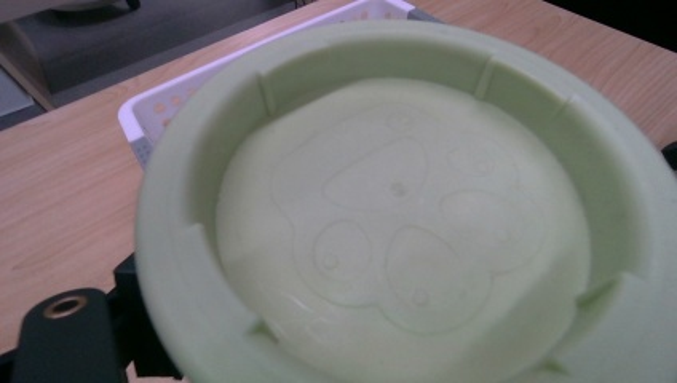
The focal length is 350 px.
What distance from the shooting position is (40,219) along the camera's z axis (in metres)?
0.290

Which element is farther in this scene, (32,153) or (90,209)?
(32,153)

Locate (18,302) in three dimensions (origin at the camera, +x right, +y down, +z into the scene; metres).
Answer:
(-0.231, 0.080, 0.248)

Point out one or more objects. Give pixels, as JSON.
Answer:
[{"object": "dish", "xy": [399, 216]}]

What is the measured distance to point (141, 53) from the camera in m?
1.507

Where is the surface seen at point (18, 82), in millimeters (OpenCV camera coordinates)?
(-1104, -378, 1188)

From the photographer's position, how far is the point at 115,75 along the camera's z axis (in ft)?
4.671

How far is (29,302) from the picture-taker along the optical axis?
0.248 m

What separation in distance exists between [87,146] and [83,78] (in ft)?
4.634

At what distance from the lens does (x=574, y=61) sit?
0.383m

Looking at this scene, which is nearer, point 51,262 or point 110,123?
point 51,262

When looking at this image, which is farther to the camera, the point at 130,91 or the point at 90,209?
the point at 130,91

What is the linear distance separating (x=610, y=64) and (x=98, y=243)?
531 millimetres

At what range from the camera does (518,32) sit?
42.1 cm

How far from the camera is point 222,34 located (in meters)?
1.572

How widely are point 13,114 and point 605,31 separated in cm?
170.1

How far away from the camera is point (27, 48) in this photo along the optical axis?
1465 millimetres

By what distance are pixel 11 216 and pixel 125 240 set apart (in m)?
0.112
